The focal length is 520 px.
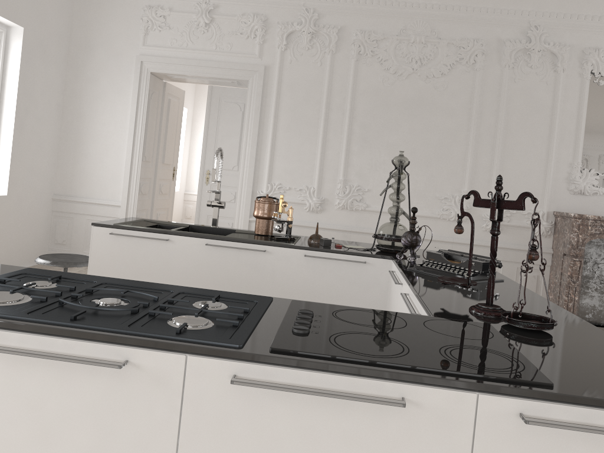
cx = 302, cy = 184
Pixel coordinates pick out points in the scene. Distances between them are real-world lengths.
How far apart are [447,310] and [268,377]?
0.87 m

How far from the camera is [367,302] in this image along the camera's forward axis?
124 inches

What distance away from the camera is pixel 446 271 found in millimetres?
2522

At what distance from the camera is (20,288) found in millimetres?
1461

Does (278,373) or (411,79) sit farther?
(411,79)

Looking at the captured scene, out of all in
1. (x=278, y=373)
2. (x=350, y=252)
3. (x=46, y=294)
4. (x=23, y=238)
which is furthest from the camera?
(x=23, y=238)

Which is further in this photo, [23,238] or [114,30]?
[114,30]

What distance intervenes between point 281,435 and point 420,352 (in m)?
0.38

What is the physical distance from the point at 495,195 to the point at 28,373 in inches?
59.3

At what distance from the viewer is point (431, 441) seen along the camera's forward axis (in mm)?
1109

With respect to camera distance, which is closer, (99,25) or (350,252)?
(350,252)

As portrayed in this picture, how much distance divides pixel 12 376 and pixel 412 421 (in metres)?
0.90

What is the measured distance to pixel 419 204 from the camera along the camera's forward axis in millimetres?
6010

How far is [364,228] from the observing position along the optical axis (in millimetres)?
6061

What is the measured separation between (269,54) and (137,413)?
5.40 metres

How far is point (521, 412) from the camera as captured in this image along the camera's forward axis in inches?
43.1

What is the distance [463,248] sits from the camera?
5942 mm

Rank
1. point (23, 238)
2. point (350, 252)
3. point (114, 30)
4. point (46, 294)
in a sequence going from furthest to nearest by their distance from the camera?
point (114, 30) > point (23, 238) > point (350, 252) > point (46, 294)

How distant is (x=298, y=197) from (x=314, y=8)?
7.27 feet

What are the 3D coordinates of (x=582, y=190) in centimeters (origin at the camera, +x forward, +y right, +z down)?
(581, 313, 6)

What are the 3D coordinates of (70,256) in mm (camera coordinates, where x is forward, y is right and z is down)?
(3744, -1663, 513)

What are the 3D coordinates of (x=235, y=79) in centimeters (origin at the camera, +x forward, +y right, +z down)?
(628, -81, -126)

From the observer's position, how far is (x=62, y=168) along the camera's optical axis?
6.36 metres
